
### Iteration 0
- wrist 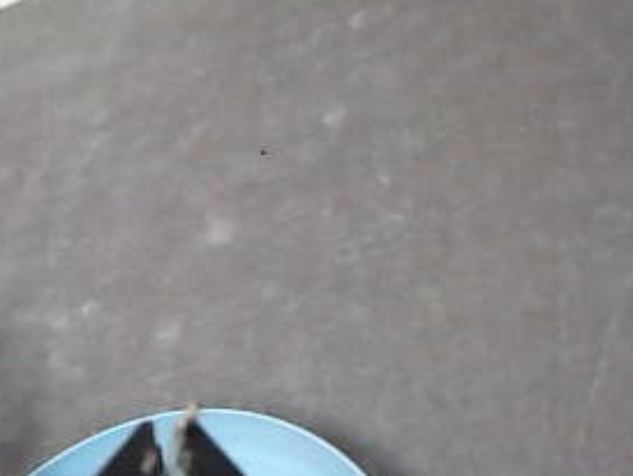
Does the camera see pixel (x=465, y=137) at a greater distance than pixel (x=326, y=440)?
Yes.
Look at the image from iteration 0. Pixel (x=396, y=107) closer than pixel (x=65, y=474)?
No.
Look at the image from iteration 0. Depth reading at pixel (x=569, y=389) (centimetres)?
38.2

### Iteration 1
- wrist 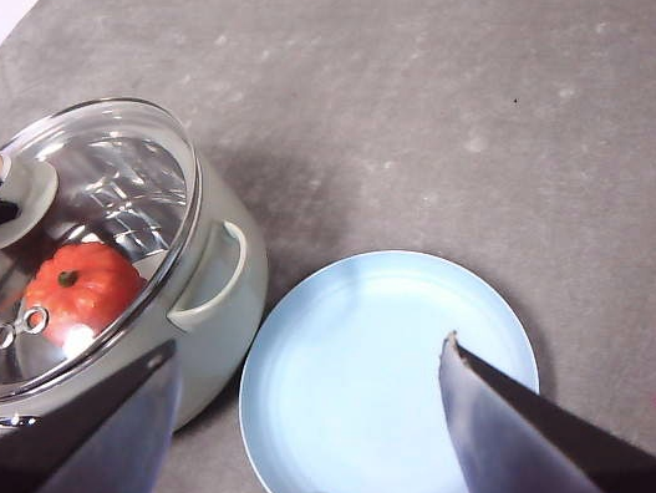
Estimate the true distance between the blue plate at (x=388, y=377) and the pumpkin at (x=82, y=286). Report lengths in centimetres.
22.5
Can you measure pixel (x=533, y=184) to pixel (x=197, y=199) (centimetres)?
26.0

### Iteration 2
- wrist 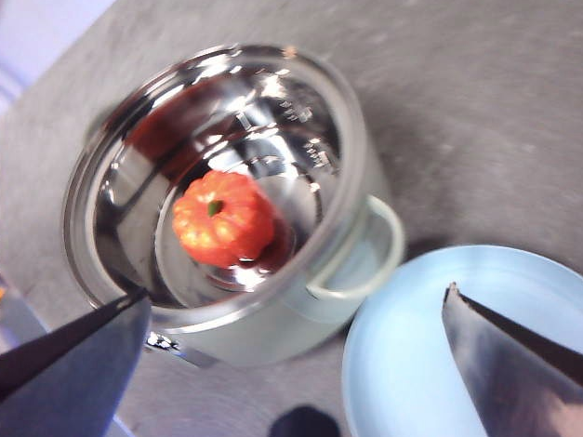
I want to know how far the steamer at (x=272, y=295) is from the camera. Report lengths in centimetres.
23.9

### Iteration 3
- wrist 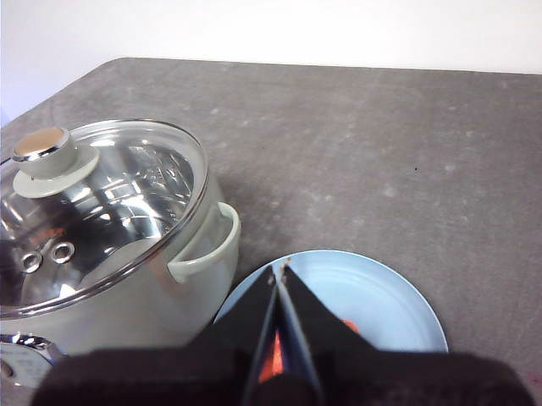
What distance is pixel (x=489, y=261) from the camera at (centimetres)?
38.1

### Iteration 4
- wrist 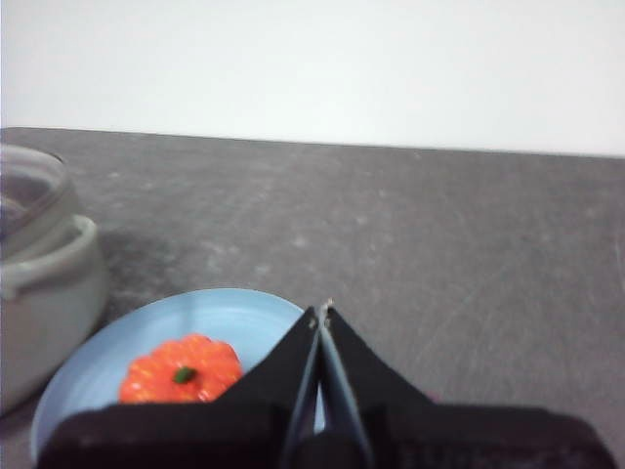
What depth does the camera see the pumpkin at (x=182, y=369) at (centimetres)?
26.9
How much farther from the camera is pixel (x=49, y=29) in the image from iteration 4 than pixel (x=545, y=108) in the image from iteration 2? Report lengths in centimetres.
44.1
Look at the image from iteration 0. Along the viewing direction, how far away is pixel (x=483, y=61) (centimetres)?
52.8

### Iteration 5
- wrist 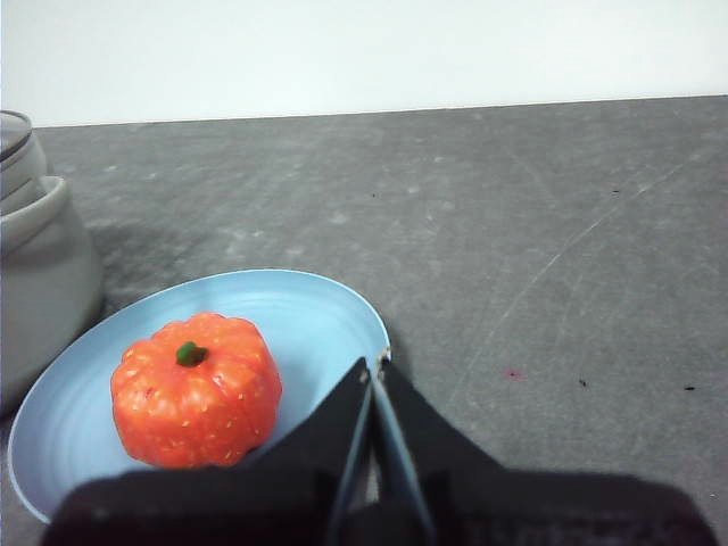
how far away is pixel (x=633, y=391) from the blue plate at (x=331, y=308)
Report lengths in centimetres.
18.2
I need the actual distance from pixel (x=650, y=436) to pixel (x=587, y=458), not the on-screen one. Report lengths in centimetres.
3.4
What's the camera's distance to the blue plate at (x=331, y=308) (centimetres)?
34.0
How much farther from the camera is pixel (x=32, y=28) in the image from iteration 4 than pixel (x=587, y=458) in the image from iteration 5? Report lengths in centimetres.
58.6
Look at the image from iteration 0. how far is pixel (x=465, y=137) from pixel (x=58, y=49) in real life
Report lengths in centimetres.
33.7
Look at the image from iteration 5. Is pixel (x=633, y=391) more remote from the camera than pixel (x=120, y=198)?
No.
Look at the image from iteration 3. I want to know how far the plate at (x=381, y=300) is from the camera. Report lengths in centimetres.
36.3
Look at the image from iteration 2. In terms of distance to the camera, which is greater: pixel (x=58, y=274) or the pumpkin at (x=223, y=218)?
pixel (x=58, y=274)
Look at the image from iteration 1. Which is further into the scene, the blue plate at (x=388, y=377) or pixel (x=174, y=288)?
blue plate at (x=388, y=377)
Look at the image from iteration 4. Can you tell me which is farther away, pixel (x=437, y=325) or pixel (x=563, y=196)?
pixel (x=563, y=196)
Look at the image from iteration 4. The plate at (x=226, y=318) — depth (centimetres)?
38.5
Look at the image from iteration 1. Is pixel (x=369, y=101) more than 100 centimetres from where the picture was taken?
No.
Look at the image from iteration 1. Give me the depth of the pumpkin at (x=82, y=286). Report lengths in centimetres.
39.1
